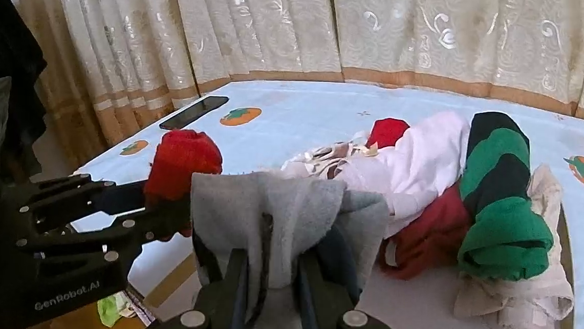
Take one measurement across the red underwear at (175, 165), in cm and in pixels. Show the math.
Real span ≈ 4.5 cm
Endpoints: (149, 172), (220, 154)
Apparent span = √((220 - 149)² + (172 - 154)²) = 73 px
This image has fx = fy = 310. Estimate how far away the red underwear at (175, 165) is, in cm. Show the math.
Distance = focal length · real span / apparent span = 310 · 4.5 / 73 = 19.1 cm
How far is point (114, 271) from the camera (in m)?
0.126
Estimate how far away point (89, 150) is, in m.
1.487
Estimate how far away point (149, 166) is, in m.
0.511
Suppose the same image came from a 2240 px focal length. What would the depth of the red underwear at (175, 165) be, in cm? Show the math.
Distance = focal length · real span / apparent span = 2240 · 4.5 / 73 = 138.1 cm
